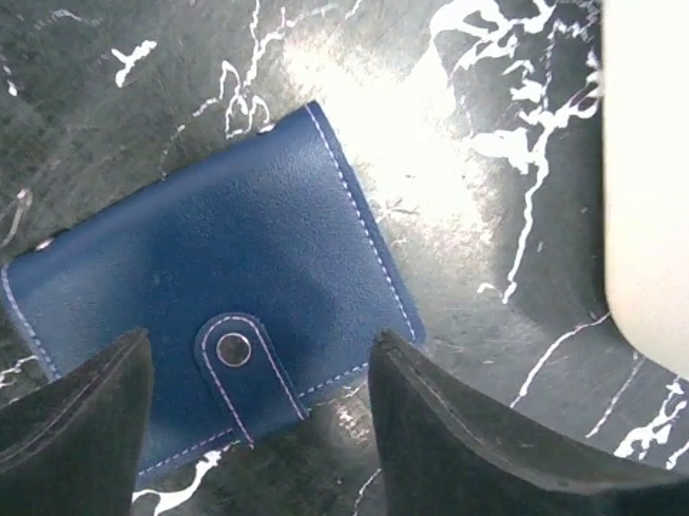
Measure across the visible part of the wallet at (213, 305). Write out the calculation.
Actual size ~ 7.9 cm
Endpoints: (151, 184), (277, 429)
Apparent size = sqrt((277 - 151)**2 + (429 - 184)**2) = 276 px
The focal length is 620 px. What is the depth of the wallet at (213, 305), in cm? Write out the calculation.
Distance = focal length * actual size / apparent size = 620 * 7.9 / 276 = 17.7 cm
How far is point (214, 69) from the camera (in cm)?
18.1
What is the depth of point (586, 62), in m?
0.182
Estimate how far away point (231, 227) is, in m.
0.173
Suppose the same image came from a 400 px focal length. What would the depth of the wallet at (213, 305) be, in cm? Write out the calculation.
Distance = focal length * actual size / apparent size = 400 * 7.9 / 276 = 11.4 cm
